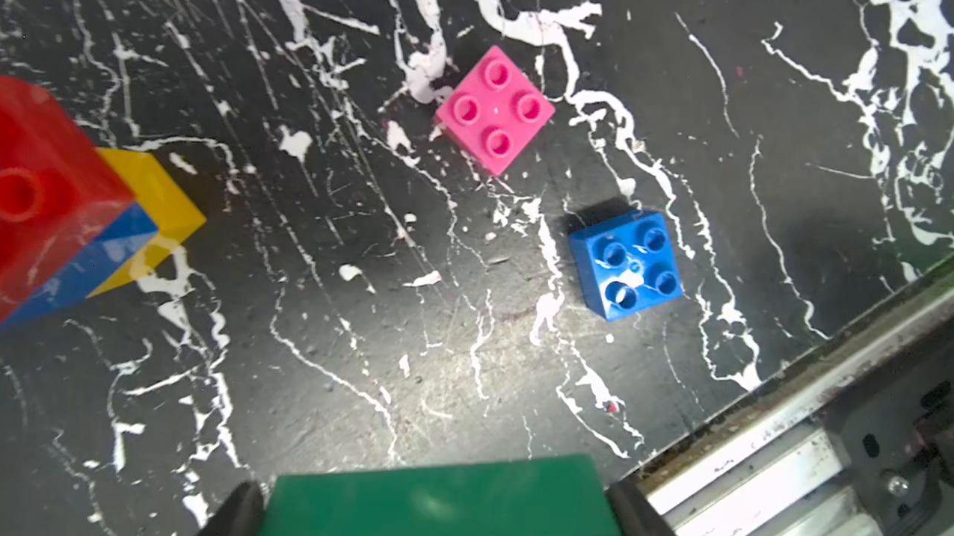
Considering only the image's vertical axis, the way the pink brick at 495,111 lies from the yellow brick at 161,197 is up.
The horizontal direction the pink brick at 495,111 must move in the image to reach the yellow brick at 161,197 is left.
